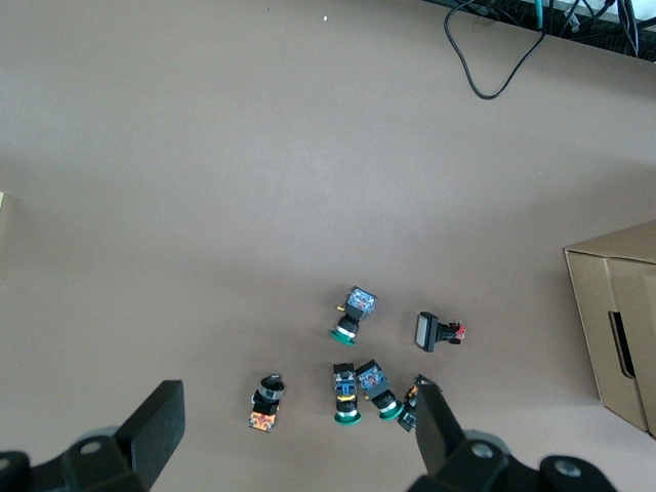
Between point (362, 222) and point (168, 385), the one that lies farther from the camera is point (362, 222).
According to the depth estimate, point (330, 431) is 58.5 cm from the camera.
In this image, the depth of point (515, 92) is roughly 55.2 cm.
